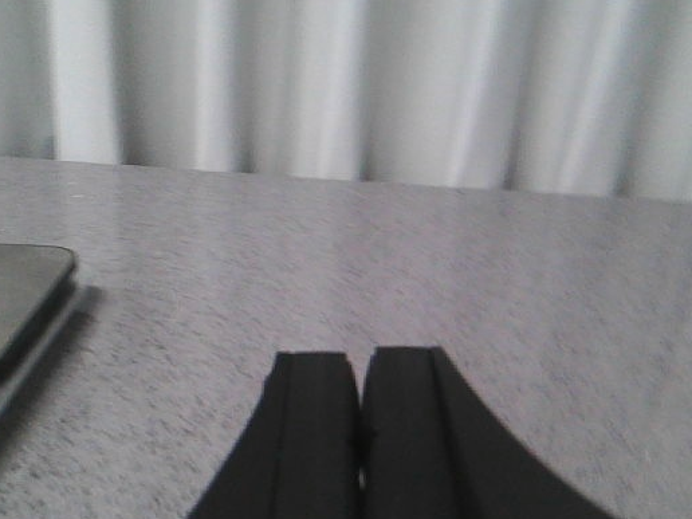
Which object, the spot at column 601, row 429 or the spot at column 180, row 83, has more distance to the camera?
The spot at column 180, row 83 is further.
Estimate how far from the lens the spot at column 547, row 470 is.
The depth is 7.8 cm.
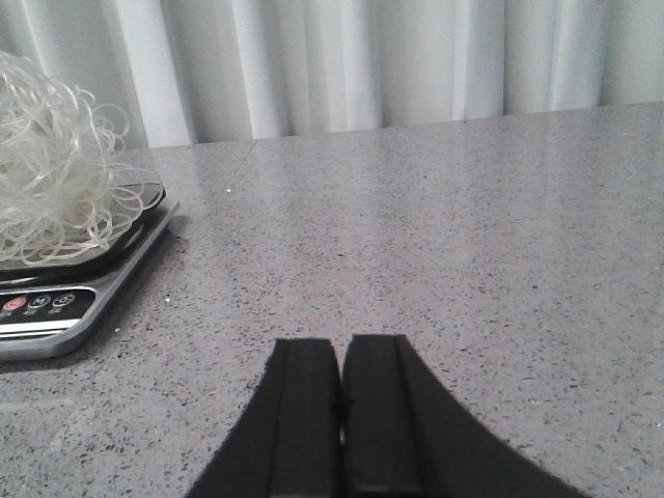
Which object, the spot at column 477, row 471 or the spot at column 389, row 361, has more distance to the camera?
The spot at column 389, row 361 is further.
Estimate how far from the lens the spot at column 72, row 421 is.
The depth is 23.9 cm.
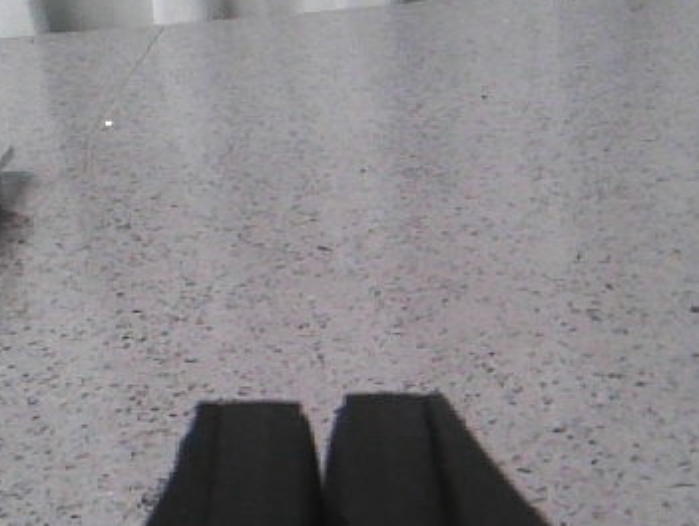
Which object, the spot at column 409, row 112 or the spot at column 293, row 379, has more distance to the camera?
The spot at column 409, row 112 is further.
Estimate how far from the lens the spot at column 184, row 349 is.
The depth is 30.9 cm.
